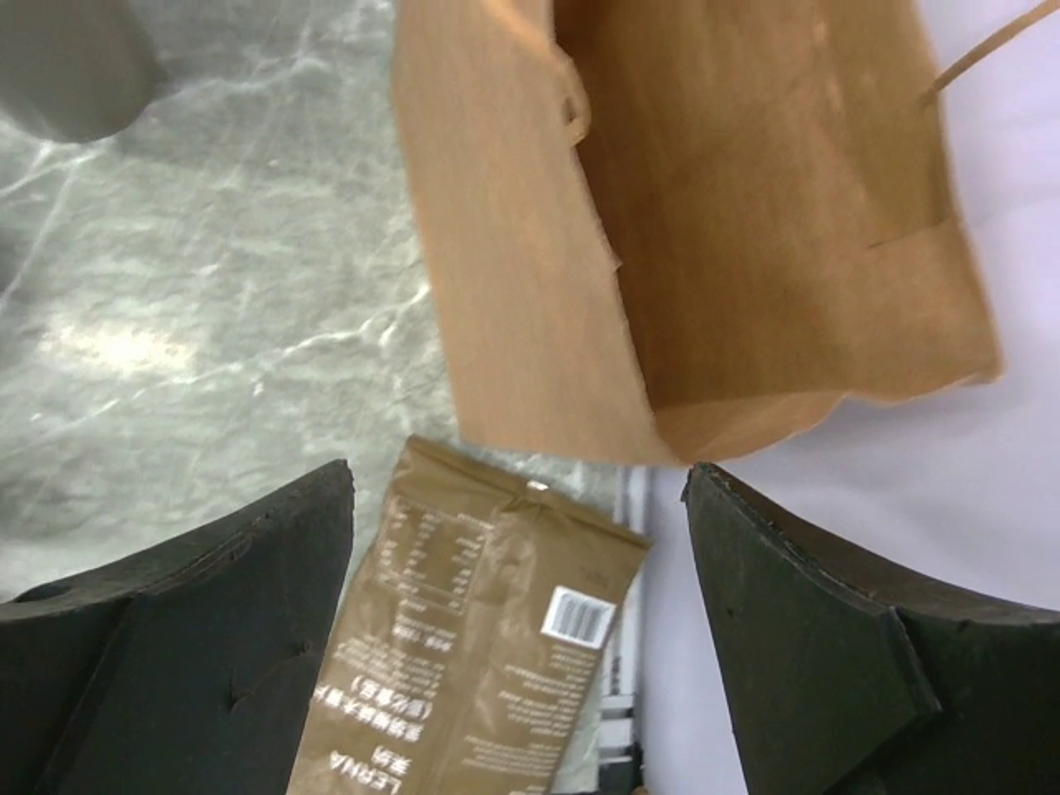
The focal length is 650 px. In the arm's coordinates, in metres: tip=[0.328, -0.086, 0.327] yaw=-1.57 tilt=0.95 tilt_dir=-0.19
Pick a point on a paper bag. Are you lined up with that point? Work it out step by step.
Paper bag: at (674, 272)
Going straight down, the gripper lands at: (424, 444)
Offset right in the picture ~ 0.145 m
Offset up in the picture ~ 0.107 m
Picture right, in the arm's axes = (cos(yaw), sin(yaw)) = (cos(-1.57), sin(-1.57)) = (0.001, -1.000)
Picture up, in the arm's axes = (-sin(yaw), cos(yaw)) = (1.000, 0.001)
Move = offset right * picture right + offset up * picture up = 0.145 * (0.001, -1.000) + 0.107 * (1.000, 0.001) = (0.107, -0.145) m
Target = tip + move = (0.328, -0.086) + (0.107, -0.145) = (0.435, -0.231) m
Length of the move = sqrt(0.107**2 + (-0.145)**2) = 0.180 m
Lined up (within 0.02 m)? 0.180 >= 0.02, so no
